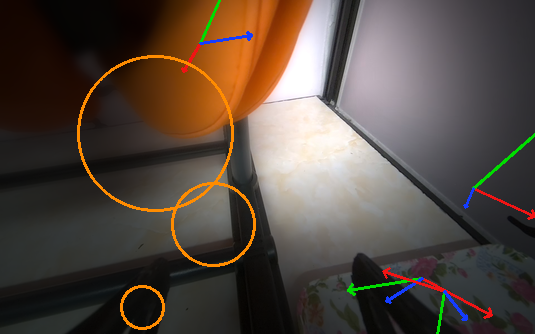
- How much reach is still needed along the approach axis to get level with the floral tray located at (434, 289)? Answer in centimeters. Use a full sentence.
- The axial distance from the jaws to the floral tray located at (434, 289) is 4 cm.
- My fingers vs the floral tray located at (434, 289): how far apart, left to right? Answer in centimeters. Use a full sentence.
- The horizontal offset in the image from the tool tip to the floral tray located at (434, 289) is 15 cm right.
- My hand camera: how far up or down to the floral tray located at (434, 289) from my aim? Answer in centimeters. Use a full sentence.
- From the hand camera's perspective, the floral tray located at (434, 289) is offset from the gripper centerline by 8 cm down.
